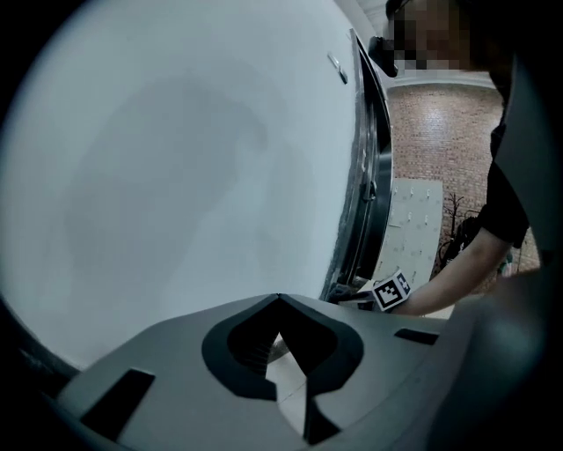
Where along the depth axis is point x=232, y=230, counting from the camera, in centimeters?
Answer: approx. 23 cm
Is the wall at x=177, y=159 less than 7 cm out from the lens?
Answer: no
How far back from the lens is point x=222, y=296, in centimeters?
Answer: approx. 22 cm
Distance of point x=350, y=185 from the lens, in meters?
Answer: approx. 0.51 m
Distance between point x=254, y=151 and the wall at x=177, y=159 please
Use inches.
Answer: approx. 5 in
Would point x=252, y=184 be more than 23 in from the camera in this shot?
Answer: no
